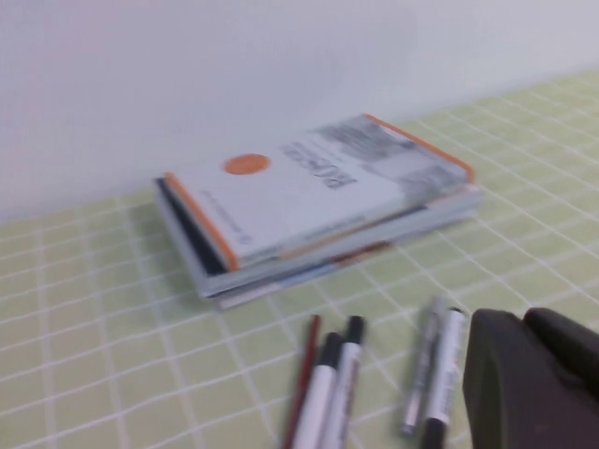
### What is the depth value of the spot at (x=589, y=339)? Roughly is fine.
9 centimeters.

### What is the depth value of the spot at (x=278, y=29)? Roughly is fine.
69 centimeters.

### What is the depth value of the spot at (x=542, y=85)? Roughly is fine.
88 centimeters.

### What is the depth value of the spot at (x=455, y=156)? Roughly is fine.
71 centimeters.

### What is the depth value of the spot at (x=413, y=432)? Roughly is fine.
38 centimeters.

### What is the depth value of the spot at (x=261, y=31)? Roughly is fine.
69 centimeters.

